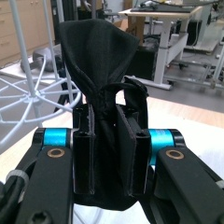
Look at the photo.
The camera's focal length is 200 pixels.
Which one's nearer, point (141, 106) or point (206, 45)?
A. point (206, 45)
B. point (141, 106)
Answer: B
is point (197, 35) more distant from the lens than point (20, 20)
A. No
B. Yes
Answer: B
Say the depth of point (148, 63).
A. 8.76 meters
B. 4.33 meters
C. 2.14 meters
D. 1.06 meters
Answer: C
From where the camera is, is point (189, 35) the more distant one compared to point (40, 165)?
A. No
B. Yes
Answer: B
